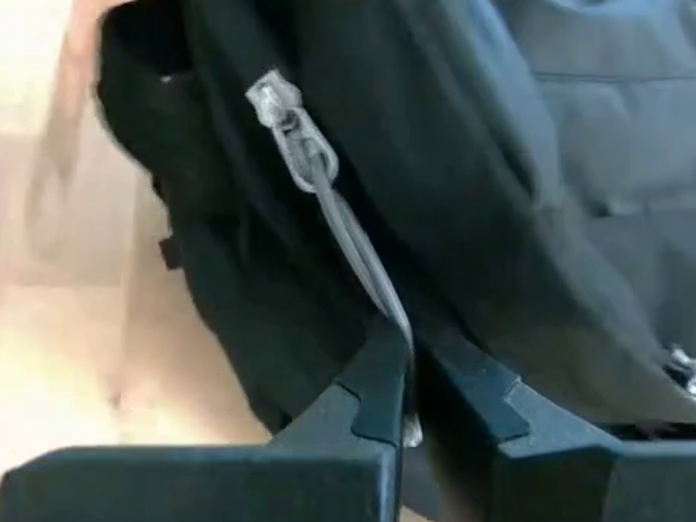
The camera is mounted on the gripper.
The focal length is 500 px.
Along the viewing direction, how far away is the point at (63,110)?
That's 0.233 m.
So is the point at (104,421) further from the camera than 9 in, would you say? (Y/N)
N.
